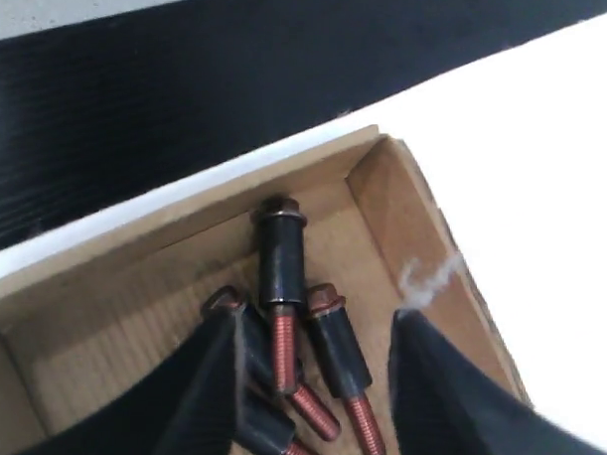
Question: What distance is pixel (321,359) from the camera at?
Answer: 19.8 cm.

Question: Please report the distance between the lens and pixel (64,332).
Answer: 18.1 cm.

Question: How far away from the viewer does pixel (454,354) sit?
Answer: 9.4 cm.

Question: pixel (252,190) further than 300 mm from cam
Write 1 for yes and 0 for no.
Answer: 0

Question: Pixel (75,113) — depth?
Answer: 19.4 cm.

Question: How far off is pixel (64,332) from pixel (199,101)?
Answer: 10.6 cm.

